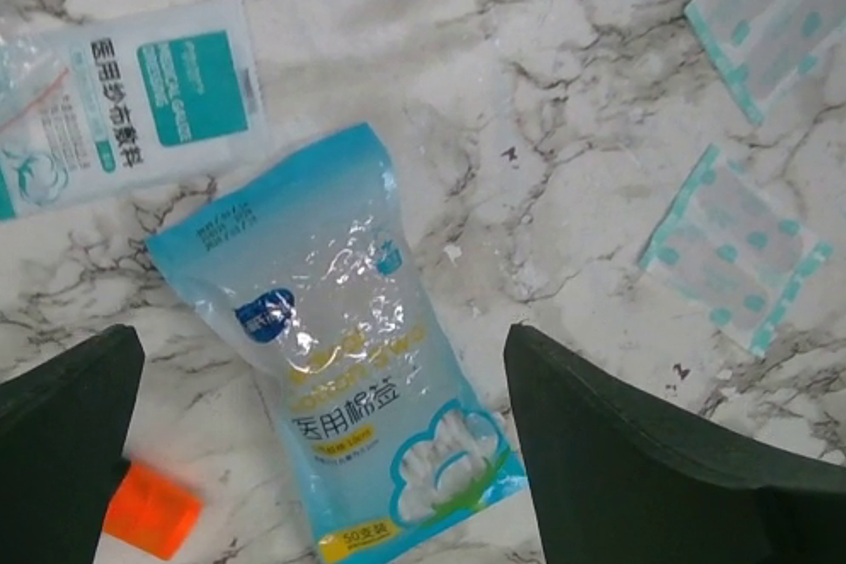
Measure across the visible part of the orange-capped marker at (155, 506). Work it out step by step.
Real size: about 2.5 cm
Edges: (136, 545), (168, 481)
Apparent size = sqrt((168 - 136)^2 + (545 - 481)^2) = 72 px
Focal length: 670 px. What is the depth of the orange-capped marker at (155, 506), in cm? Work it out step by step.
Distance = focal length * real size / apparent size = 670 * 2.5 / 72 = 23.3 cm
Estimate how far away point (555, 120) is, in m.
0.278
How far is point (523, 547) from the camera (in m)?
0.308
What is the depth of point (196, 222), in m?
0.238
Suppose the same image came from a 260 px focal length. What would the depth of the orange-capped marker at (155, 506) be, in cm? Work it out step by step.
Distance = focal length * real size / apparent size = 260 * 2.5 / 72 = 9.0 cm
